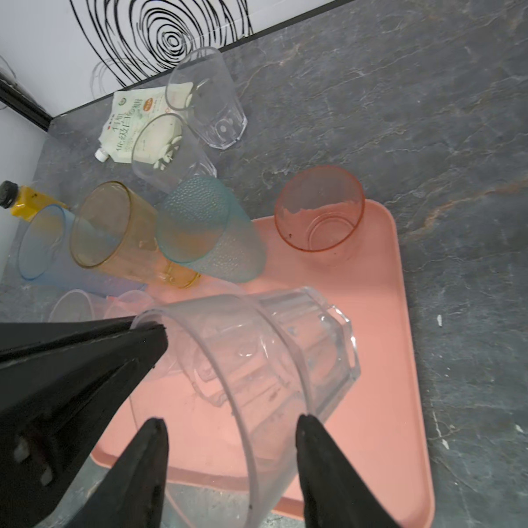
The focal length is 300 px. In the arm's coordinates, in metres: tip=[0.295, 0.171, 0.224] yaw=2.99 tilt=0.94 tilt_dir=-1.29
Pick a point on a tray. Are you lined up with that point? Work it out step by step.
Tray: pixel (375, 426)
Going straight down, the gripper lands at: (344, 395)
Offset right in the image ≈ 0.023 m
Offset up in the image ≈ -0.022 m
Image right, in the arm's axes = (cos(yaw), sin(yaw)) = (cos(2.99), sin(2.99)) = (-0.989, 0.151)
Image up, in the arm's axes = (-sin(yaw), cos(yaw)) = (-0.151, -0.989)
Move = offset right × image right + offset up × image up = 0.023 × (-0.989, 0.151) + (-0.022) × (-0.151, -0.989) = (-0.019, 0.025) m
Goal = tip + move = (0.295, 0.171) + (-0.019, 0.025) = (0.276, 0.196) m
Length of the move = √((-0.019)² + 0.025²) = 0.031 m
Lined up (within 0.02 m)? 0.031 ≥ 0.02, so no
